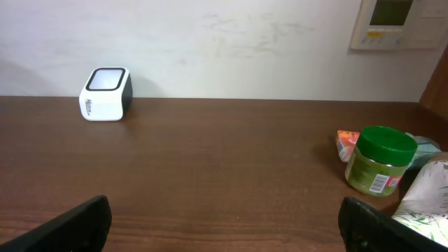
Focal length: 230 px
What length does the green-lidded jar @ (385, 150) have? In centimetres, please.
Roughly 10.0 cm
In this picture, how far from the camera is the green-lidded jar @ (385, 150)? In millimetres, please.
Roughly 285 mm
